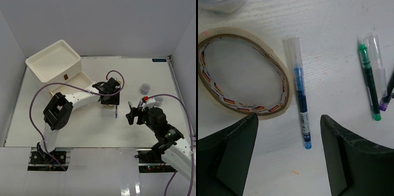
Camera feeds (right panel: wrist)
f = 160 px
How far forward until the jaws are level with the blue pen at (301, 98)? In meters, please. Close to 0.036 meters.
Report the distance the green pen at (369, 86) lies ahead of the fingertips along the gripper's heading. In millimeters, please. 63 millimeters ahead.
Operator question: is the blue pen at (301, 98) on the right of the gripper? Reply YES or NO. YES
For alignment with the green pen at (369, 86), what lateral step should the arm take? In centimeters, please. Something like 10.3 centimeters to the right.
